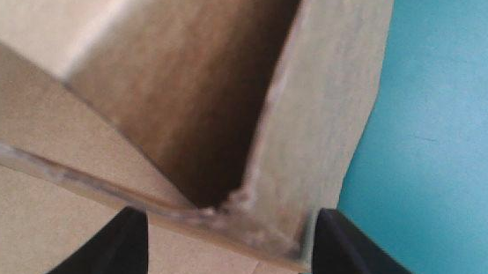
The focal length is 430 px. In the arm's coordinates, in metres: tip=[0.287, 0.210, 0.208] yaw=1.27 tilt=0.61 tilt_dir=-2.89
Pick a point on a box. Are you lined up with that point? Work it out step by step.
Box: at (42, 224)
Going straight down, the gripper lands at: (305, 214)
Gap right in the picture ≈ -0.188 m
Gap up in the picture ≈ -0.013 m
Picture right, in the arm's axes = (cos(yaw), sin(yaw)) = (cos(1.27), sin(1.27)) = (0.296, 0.955)
Picture up, in the arm's axes = (-sin(yaw), cos(yaw)) = (-0.955, 0.296)
Move = gap right × picture right + gap up × picture up = -0.188 × (0.296, 0.955) + (-0.013) × (-0.955, 0.296) = (-0.043, -0.183) m
Target = tip + move = (0.287, 0.210) + (-0.043, -0.183) = (0.244, 0.027) m
Length of the move = √((-0.043)² + (-0.183)²) = 0.188 m
Lined up (within 0.02 m)? 0.188 ≥ 0.02, so no
